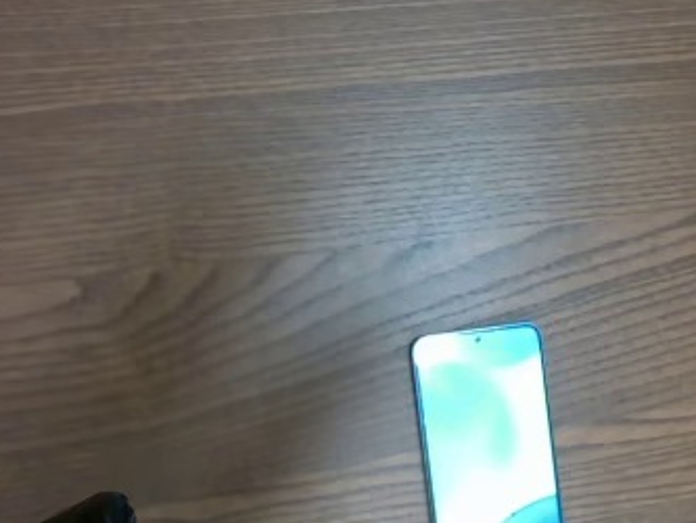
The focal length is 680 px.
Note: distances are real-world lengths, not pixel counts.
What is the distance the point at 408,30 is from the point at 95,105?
0.574ft

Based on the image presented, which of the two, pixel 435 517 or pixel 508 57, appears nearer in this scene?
pixel 435 517

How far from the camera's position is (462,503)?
1.229ft

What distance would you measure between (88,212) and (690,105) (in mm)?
357

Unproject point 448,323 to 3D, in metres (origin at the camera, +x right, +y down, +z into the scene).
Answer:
(0.059, 0.036, 0.389)

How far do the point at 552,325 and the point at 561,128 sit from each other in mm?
119

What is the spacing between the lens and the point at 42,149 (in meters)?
0.389

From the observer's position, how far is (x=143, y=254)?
387 mm

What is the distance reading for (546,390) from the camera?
382mm

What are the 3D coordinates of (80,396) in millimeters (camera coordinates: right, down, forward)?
(-137, 71, 381)

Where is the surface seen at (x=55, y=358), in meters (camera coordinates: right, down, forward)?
(-0.149, 0.051, 0.382)

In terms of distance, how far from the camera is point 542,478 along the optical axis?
0.376 m

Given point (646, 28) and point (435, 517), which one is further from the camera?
point (646, 28)

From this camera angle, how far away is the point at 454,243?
392 millimetres

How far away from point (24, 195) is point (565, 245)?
296mm

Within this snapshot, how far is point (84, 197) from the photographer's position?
388 mm

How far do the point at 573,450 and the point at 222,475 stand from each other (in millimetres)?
201

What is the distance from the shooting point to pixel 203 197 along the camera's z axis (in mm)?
390

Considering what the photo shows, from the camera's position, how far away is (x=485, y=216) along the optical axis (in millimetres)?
394

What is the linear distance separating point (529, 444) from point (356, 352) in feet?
0.371

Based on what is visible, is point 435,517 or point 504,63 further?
point 504,63
